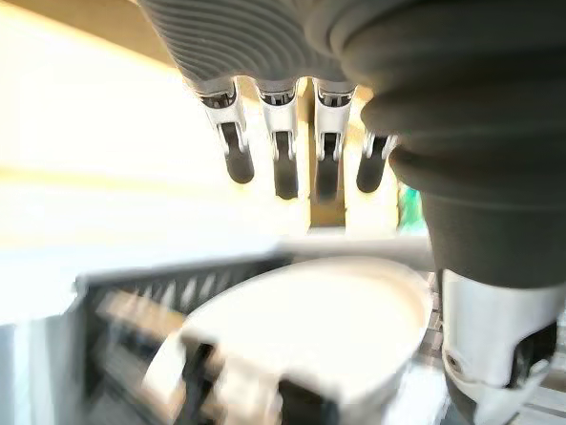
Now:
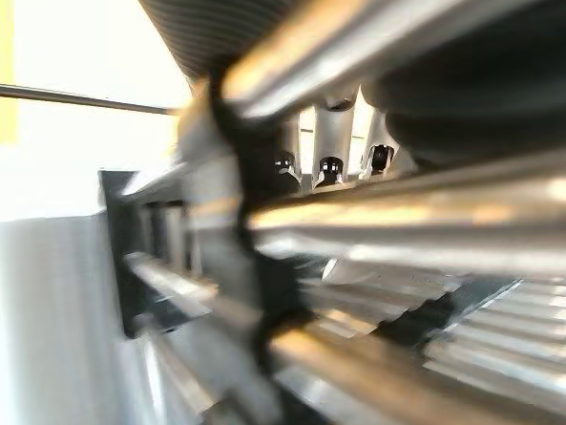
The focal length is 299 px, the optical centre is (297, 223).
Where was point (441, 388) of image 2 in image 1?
on the gripper
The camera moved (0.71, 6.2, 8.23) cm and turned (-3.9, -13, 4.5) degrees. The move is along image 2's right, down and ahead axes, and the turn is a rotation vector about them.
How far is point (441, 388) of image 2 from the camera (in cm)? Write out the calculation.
In image 1: it moves with the camera, so can't triangulate
Estimated depth ≈ 3.8 cm
